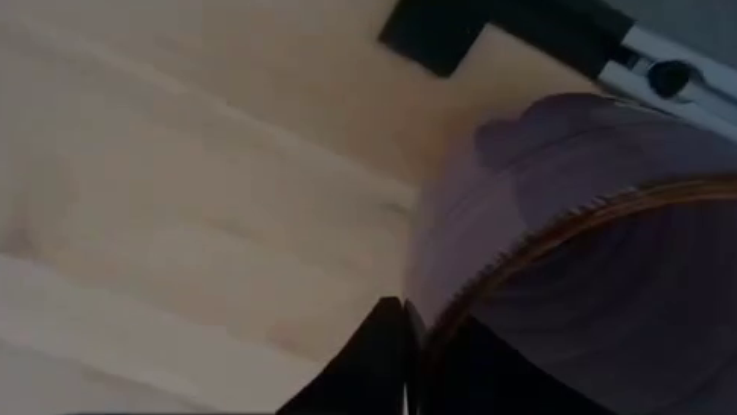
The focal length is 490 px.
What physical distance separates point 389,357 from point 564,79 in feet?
0.472

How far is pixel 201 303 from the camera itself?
0.212 m

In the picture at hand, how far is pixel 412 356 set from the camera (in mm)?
90

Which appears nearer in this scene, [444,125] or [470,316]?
[470,316]

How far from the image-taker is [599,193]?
7.8 cm

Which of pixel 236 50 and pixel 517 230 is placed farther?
pixel 236 50

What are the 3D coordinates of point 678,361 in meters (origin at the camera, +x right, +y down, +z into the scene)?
(0.082, 0.041, 0.126)

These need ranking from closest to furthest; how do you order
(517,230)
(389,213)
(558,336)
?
(517,230) < (558,336) < (389,213)

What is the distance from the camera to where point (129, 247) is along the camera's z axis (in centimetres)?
19.9

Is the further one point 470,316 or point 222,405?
point 222,405

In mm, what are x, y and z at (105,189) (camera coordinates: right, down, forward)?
(-100, -7, 189)

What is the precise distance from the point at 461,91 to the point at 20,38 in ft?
0.491

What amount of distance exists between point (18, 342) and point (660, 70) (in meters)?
0.286

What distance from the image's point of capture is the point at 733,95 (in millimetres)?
182

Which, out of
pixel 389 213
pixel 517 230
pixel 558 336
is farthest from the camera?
pixel 389 213

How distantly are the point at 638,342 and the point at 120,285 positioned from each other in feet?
0.638

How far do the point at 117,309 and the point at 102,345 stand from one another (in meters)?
0.023

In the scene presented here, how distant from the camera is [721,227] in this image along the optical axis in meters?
0.127

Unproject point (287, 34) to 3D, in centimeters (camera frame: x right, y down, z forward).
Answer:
(-2.7, -5.8, 16.9)

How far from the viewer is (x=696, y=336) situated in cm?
12.6

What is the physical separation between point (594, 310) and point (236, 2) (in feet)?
0.488

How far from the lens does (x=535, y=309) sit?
0.486ft

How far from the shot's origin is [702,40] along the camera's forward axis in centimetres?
17.5
